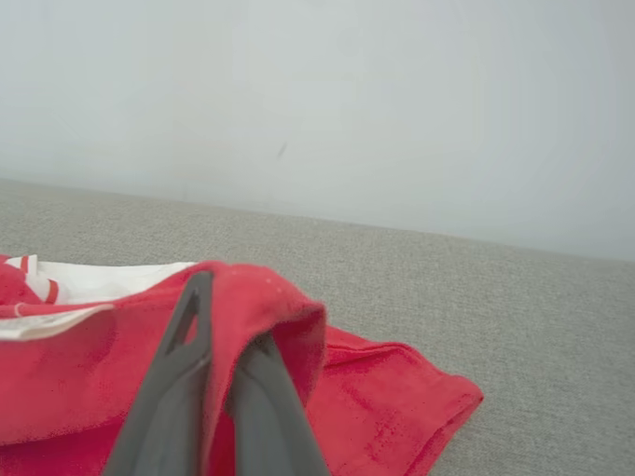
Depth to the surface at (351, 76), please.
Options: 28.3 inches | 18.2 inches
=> 18.2 inches
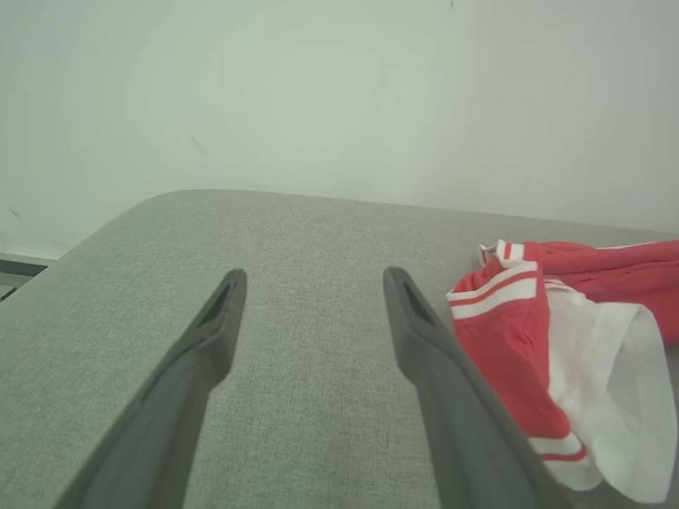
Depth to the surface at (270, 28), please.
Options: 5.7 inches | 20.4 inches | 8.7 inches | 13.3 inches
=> 20.4 inches
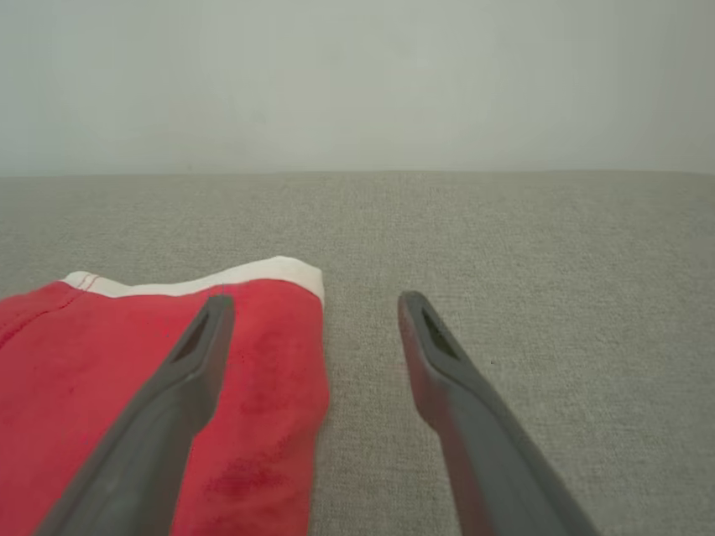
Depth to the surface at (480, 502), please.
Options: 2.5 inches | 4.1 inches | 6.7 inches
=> 2.5 inches
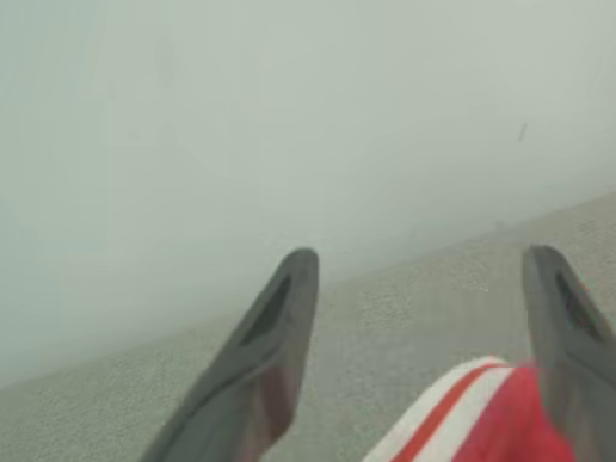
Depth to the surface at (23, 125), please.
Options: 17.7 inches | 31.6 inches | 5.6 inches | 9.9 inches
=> 17.7 inches
